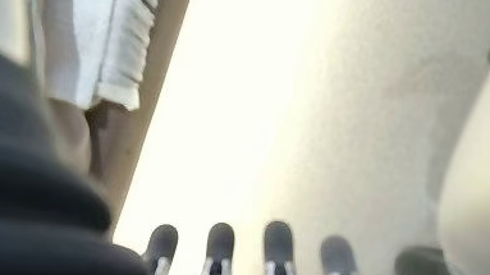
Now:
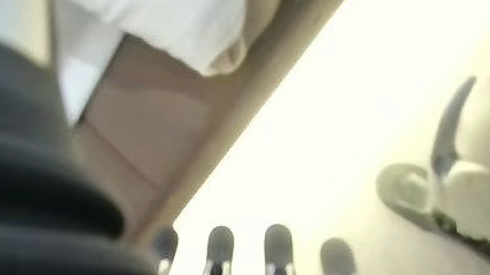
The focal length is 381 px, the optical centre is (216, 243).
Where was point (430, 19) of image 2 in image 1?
[227, 139]
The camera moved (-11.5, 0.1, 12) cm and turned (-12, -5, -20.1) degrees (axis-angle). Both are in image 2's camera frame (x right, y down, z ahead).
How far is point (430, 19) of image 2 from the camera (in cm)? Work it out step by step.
Match in image 1: (227, 139)
Lens distortion: small
Without the rotation = (227, 139) rotated by (12, 5, 20.1) degrees = (315, 64)
Shift in x = 315 - 430 = -115 px
Pixels from centre = 315 - 216 = 99 px
Depth = (focal length × move right - pixels from centre × move ahead) / shift = (381 × (-11.5) - 99 × 12) / (-115) = (-4381.5 - 1188) / (-115) = -5569.5 / (-115) = 48.4 cm
